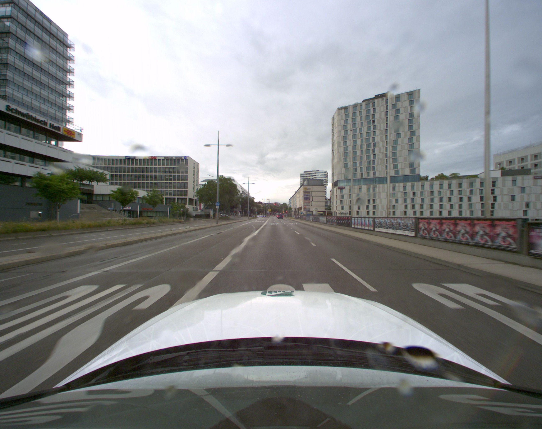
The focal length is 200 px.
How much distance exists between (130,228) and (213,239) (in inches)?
819

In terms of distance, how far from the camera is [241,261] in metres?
6.79

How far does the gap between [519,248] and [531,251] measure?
12.3 inches

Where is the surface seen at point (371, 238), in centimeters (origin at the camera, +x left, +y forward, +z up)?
(-561, 1178, -144)

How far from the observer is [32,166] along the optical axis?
109ft

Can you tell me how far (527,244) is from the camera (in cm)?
529

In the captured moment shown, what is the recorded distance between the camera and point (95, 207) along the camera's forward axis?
175 feet

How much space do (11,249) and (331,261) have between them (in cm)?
1621

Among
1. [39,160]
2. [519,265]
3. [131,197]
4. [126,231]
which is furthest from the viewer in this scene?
[39,160]

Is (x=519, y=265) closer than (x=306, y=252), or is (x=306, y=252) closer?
(x=519, y=265)

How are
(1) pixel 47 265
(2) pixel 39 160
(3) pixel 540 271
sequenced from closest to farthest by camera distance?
(3) pixel 540 271
(1) pixel 47 265
(2) pixel 39 160

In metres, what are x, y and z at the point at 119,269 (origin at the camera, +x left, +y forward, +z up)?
(4.61, 6.04, -1.65)

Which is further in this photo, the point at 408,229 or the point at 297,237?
the point at 297,237

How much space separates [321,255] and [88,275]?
280 inches

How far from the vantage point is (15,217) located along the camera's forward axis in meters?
32.3

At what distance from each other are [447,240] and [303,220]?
37.3 meters

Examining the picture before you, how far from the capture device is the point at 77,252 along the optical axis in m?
8.19

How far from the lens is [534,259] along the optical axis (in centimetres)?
520

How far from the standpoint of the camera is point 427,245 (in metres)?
8.88

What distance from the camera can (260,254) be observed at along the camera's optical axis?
7979 mm

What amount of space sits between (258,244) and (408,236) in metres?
7.55

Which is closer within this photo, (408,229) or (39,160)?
(408,229)

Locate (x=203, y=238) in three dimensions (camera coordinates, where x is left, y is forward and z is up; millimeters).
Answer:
(4864, 13830, -1704)
